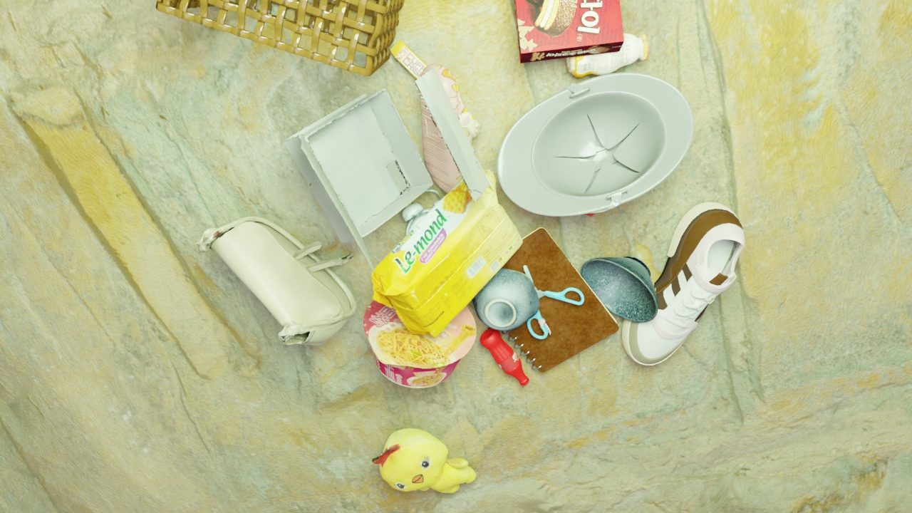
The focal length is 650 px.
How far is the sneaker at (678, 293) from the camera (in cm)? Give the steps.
Opposite edges: (728, 208), (640, 364)
Actual size across the line of sight ≈ 28.0 cm
Size in the image = √((728 - 640)² + (364 - 208)²) = 179 px
Depth = focal length · actual size / size in the image = 650 · 28.0 / 179 = 101.7 cm
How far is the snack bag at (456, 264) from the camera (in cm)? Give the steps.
Opposite edges: (491, 172), (374, 300)
Actual size across the line of sight ≈ 25.3 cm
Size in the image = √((491 - 374)² + (300 - 172)²) = 173 px
Depth = focal length · actual size / size in the image = 650 · 25.3 / 173 = 95.1 cm
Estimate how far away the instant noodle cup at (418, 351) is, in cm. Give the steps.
Opposite edges: (363, 329), (477, 329)
Actual size across the line of sight ≈ 18.1 cm
Size in the image = 477 - 363 = 114 px
Depth = focal length · actual size / size in the image = 650 · 18.1 / 114 = 103.2 cm
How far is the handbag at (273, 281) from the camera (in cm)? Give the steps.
Opposite edges: (239, 218), (340, 329)
Actual size across the line of sight ≈ 22.9 cm
Size in the image = √((340 - 239)² + (329 - 218)²) = 150 px
Depth = focal length · actual size / size in the image = 650 · 22.9 / 150 = 99.2 cm
